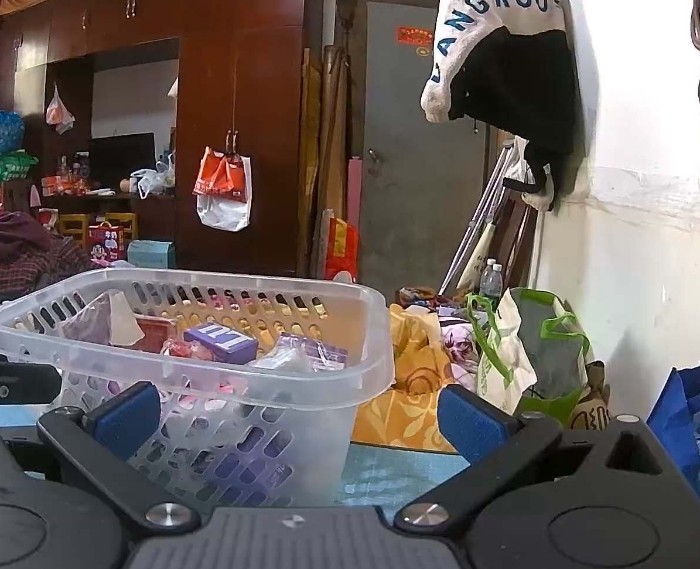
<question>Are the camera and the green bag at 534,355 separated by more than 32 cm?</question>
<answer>yes</answer>
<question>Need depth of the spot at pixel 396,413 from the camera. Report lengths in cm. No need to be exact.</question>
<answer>Maybe 91 cm.</answer>
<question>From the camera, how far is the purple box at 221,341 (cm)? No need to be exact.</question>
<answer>I'd say 35 cm.</answer>
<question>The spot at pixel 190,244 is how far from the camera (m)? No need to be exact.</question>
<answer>About 2.49 m.</answer>
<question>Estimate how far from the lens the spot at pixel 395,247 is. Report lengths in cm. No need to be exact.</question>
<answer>Approximately 269 cm.</answer>
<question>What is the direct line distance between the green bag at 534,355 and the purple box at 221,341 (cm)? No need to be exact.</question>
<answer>Roughly 55 cm in a straight line.</answer>
